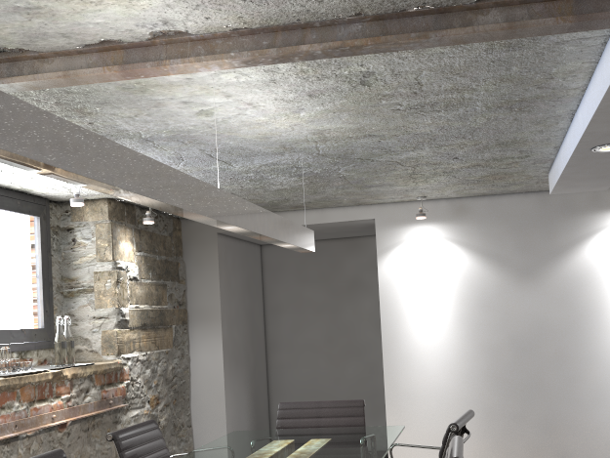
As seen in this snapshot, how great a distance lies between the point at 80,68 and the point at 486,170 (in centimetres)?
326

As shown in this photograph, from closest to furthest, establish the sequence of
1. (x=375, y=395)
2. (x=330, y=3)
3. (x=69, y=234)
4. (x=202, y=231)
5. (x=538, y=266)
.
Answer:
(x=330, y=3) < (x=69, y=234) < (x=538, y=266) < (x=202, y=231) < (x=375, y=395)

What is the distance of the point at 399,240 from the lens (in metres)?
6.74

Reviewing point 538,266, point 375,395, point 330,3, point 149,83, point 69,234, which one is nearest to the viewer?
point 330,3

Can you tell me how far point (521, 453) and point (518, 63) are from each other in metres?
4.09

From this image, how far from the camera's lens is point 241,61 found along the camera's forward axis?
8.64 ft

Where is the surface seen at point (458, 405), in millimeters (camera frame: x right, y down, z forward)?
(1174, 1353, 6529)

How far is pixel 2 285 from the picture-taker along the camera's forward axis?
5137 mm

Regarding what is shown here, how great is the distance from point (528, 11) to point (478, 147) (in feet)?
7.30

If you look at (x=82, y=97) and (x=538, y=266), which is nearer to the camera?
(x=82, y=97)

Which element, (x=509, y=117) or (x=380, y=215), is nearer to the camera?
(x=509, y=117)

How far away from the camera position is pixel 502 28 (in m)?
2.45

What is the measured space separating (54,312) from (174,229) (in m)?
1.47

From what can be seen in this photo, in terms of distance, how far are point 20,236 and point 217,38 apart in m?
3.15

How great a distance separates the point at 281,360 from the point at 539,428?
272 centimetres

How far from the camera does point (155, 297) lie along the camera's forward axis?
21.0 ft

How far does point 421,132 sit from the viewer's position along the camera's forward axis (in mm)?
4203

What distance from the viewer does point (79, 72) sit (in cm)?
271

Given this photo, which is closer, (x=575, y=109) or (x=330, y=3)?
(x=330, y=3)

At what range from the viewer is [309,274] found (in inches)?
325

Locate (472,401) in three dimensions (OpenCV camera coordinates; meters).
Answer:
(1.28, 1.32, 6.51)

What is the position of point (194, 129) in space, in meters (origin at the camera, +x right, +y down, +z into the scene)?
(-0.49, -0.44, 3.91)

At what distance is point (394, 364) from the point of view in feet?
21.8
